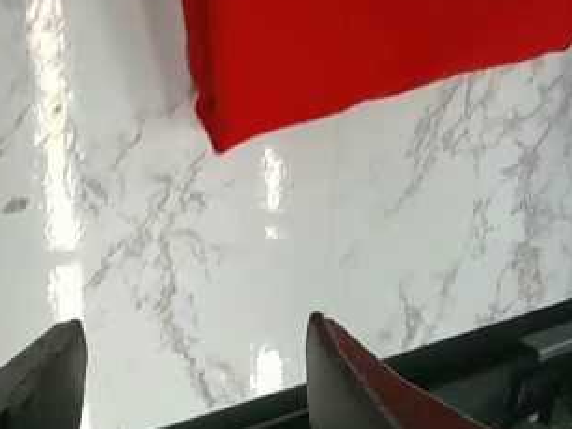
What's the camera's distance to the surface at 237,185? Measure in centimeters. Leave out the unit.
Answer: 36
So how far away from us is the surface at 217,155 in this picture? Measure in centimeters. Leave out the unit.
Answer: 35
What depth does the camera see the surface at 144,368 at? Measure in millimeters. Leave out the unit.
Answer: 364
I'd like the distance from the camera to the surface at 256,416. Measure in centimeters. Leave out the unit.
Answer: 42
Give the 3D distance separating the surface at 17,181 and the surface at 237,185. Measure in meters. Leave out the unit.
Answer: 0.11
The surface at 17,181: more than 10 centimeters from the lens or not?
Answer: yep
